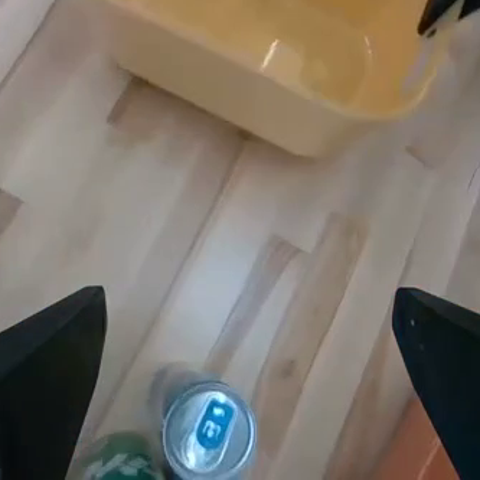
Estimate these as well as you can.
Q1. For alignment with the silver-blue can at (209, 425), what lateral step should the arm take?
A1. left: 11 mm

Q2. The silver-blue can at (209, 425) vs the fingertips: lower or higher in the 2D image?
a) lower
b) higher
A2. a) lower

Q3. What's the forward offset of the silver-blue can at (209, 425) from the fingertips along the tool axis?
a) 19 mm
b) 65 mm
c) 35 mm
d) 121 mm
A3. d) 121 mm

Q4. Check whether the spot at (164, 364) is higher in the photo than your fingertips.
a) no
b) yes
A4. a) no

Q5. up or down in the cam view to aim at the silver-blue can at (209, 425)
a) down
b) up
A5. a) down

